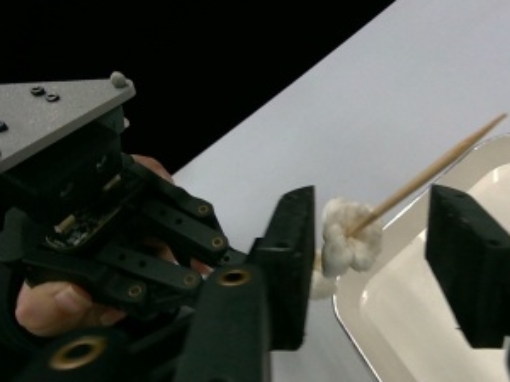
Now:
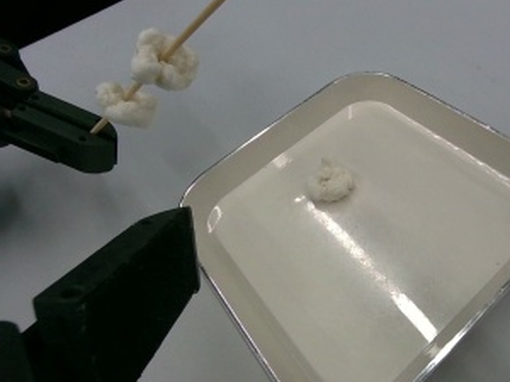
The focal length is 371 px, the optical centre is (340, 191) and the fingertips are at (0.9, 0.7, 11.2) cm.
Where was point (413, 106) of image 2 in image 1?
out of view
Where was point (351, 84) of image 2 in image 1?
[493, 148]
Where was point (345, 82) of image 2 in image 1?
[487, 146]
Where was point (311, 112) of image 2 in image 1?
[453, 182]
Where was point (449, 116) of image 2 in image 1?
out of view
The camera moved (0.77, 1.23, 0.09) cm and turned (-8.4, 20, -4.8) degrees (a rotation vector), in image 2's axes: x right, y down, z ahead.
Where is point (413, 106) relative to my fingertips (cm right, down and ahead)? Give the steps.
In image 1: out of view, so can't triangulate
Depth by eye ≈ 21.5 cm
Right of the camera = (x - centre x) × depth / focal length = (413 - 340) × 21.5 / 371 = 4.2 cm
Down from the camera = (y - centre y) × depth / focal length = (106 - 191) × 21.5 / 371 = -4.9 cm
Offset = (right, down, depth) - fingertips = (4.2, -4.9, 21.5) - (0.9, 0.7, 11.2) = (3.3, -5.6, 10.3) cm
Between the fingers? no
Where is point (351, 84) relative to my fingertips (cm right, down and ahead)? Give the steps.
In image 1: (493, 148)
Lens distortion: small
With the camera's turn undone = (493, 148) rotated by (8.4, -20, 4.8) degrees = (363, 104)
Parallax in y = 104 - 84 = 20 px
Pixels from centre = 104 - 191 = -87 px
Depth = (focal length × move down - pixels from centre × move ahead) / parallax = (371 × 1.23 - (-87) × 0.09) / 20 = (456.33 - (-7.83)) / 20 = 464.16 / 20 = 23.2 cm
Right of the camera = (x - centre x) × depth / focal length = (351 - 340) × 23.2 / 371 = 0.7 cm
Down from the camera = (y - centre y) × depth / focal length = (84 - 191) × 23.2 / 371 = -6.7 cm
Offset = (right, down, depth) - fingertips = (0.7, -6.7, 23.2) - (0.9, 0.7, 11.2) = (-0.2, -7.4, 12.0) cm
Between the fingers? no
